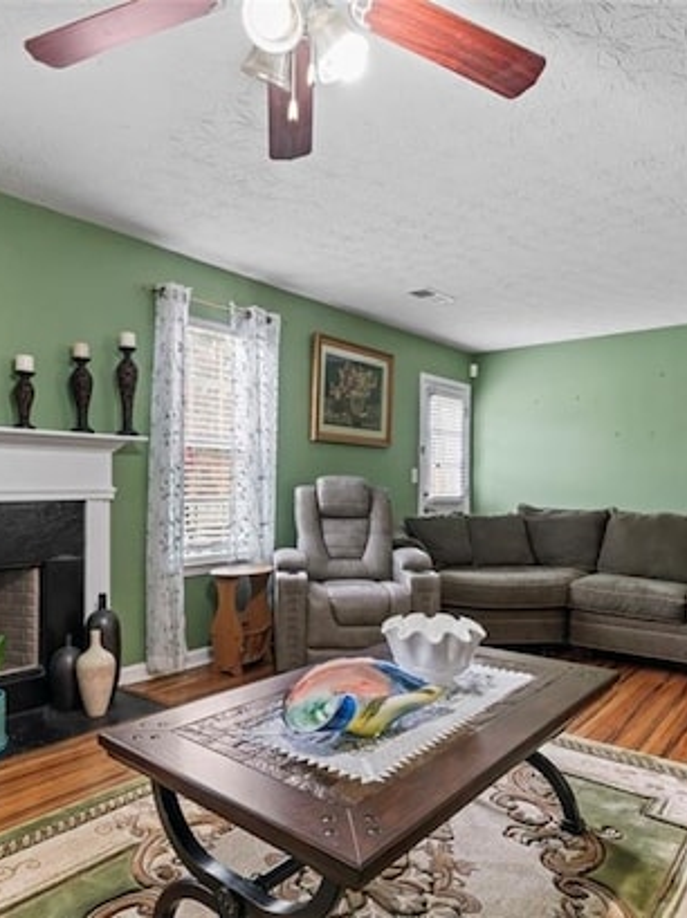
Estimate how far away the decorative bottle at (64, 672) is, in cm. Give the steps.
Opposite edges: (66, 633), (64, 711)
Real span ≈ 35.2 cm
Span in pixels = sqrt((66 - 64)^2 + (711 - 633)^2) = 78 px
Focal length ≈ 630 px
Depth = focal length * real span / span in pixels = 630 * 35.2 / 78 = 284.3 cm
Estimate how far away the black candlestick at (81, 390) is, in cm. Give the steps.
Opposite edges: (81, 358), (79, 432)
Real span ≈ 35.6 cm
Span in pixels = sqrt((81 - 79)^2 + (432 - 358)^2) = 74 px
Depth = focal length * real span / span in pixels = 630 * 35.6 / 74 = 303.1 cm
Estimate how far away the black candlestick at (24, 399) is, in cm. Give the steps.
Opposite edges: (25, 372), (20, 428)
Real span ≈ 25.5 cm
Span in pixels = sqrt((25 - 20)^2 + (428 - 372)^2) = 56 px
Depth = focal length * real span / span in pixels = 630 * 25.5 / 56 = 286.9 cm
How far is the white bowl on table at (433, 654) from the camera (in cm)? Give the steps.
Opposite edges: (380, 632), (486, 632)
Real span ≈ 30.0 cm
Span in pixels = 486 - 380 = 106 px
Depth = focal length * real span / span in pixels = 630 * 30.0 / 106 = 178.3 cm
